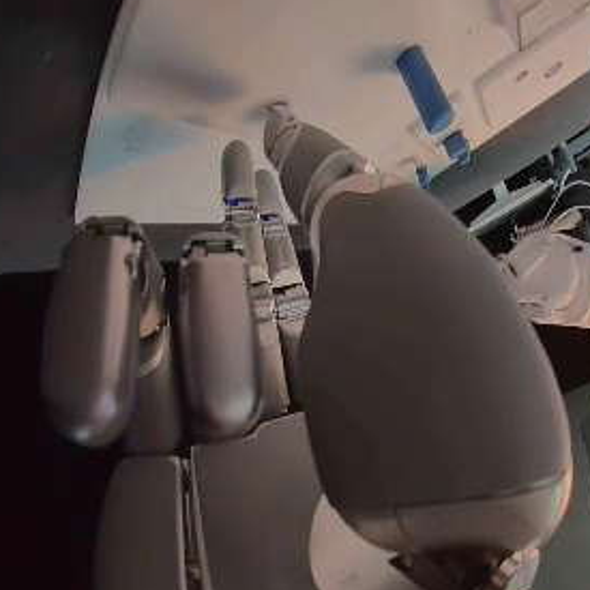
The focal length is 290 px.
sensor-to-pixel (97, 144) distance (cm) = 13.3
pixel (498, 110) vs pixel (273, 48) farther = pixel (498, 110)
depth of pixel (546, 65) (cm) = 15.6
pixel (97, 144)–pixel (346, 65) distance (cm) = 14.3
